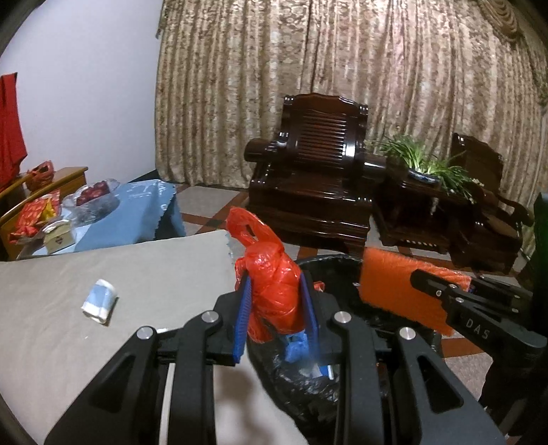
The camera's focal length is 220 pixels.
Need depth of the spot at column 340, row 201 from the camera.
47 in
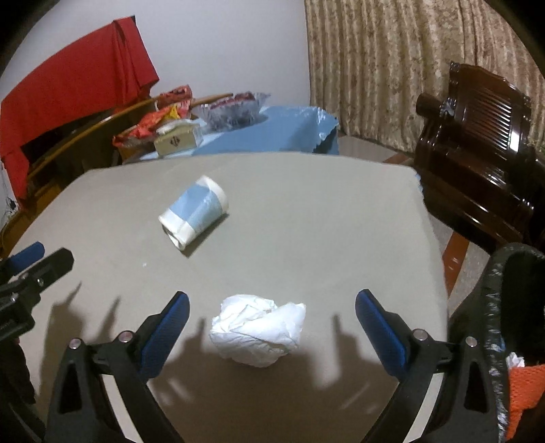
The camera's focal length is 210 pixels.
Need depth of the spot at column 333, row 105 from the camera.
74 in
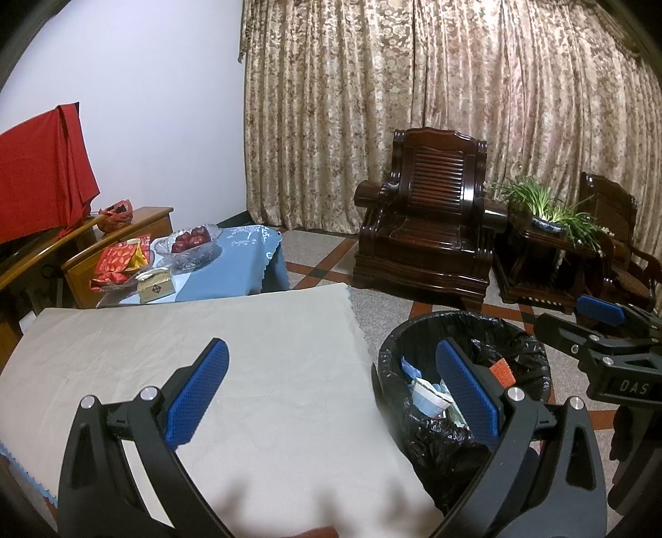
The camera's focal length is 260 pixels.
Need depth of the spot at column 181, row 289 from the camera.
26 in
